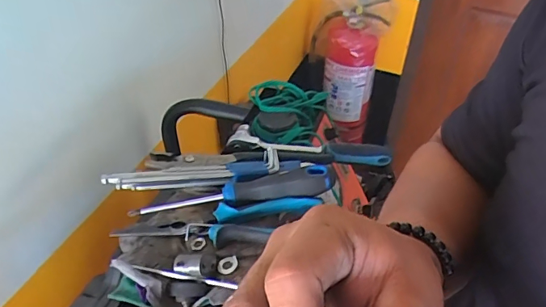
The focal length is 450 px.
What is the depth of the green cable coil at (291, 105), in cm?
57.9
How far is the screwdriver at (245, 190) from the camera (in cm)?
44.9
